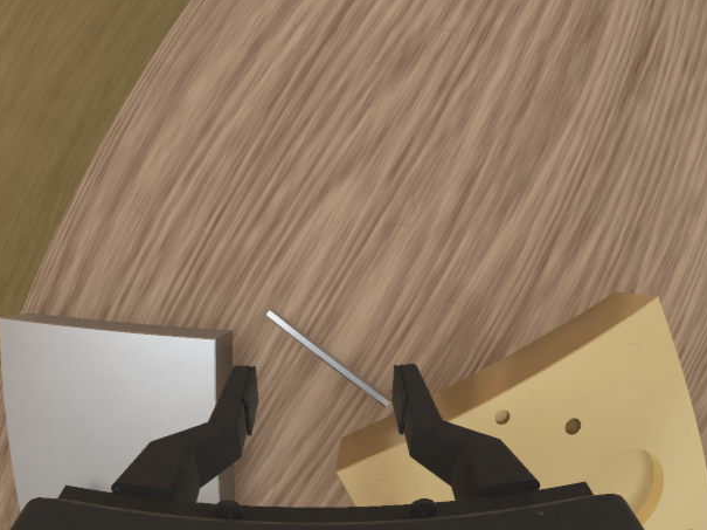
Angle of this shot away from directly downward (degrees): 2°
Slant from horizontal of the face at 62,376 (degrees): 0°
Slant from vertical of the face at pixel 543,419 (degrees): 90°
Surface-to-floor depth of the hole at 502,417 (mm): 4 millimeters
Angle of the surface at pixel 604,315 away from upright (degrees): 0°
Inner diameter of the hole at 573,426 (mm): 6 millimeters
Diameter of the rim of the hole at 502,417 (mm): 5 millimeters
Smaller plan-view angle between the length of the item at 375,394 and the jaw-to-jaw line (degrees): 38°
